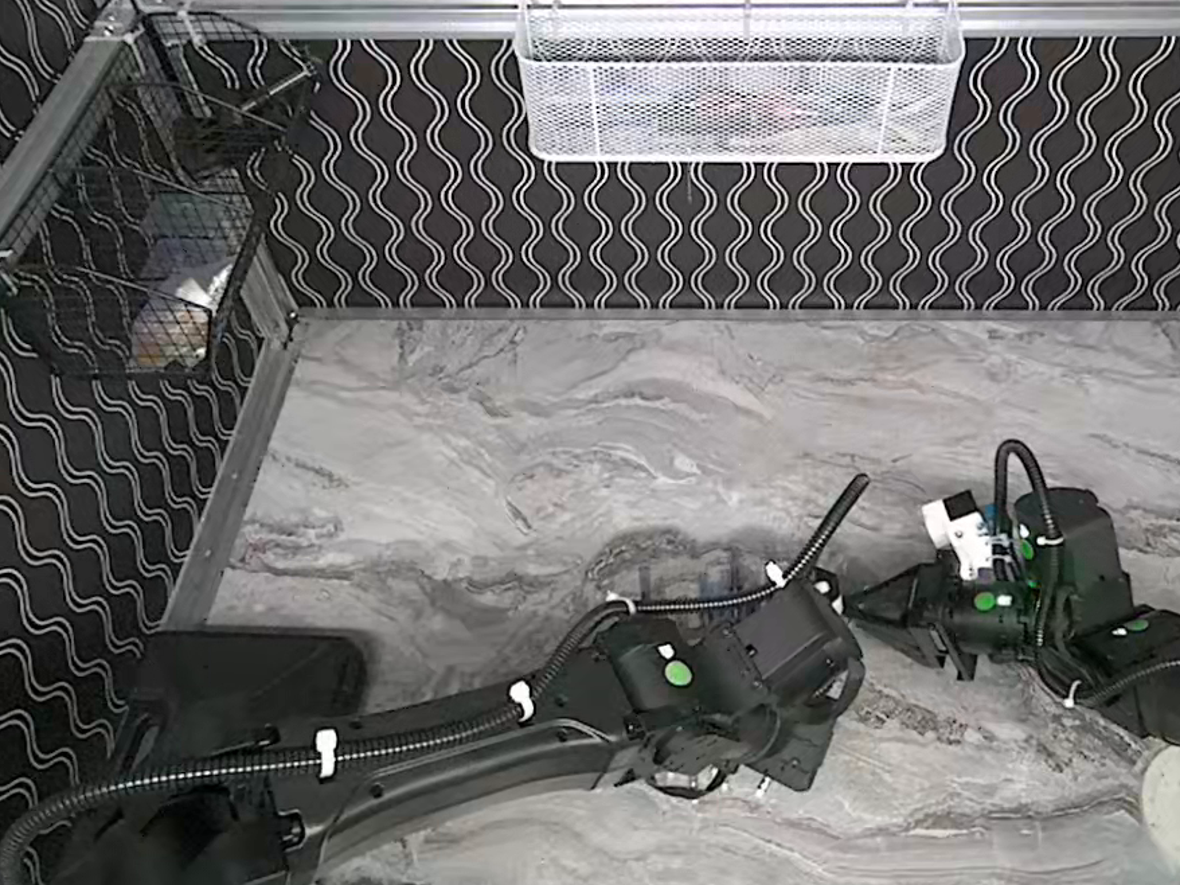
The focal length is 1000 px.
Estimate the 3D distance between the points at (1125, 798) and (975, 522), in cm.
28.3
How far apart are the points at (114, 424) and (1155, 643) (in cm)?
90.4
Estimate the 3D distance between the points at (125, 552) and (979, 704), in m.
0.817
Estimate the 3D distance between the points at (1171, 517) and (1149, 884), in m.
0.381
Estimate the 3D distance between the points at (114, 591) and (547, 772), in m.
0.641
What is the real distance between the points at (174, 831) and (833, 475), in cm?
74.8
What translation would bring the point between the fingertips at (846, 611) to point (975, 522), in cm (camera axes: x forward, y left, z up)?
-1.2, -10.5, 7.6
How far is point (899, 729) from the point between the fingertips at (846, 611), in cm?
15.0
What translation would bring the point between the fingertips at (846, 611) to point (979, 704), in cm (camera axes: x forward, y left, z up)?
8.2, -13.4, -10.1
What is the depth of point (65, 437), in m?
0.857
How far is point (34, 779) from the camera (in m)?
0.825
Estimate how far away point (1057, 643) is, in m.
0.698
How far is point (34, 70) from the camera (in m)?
0.829
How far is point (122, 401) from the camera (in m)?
0.959
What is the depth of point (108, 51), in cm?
89.2
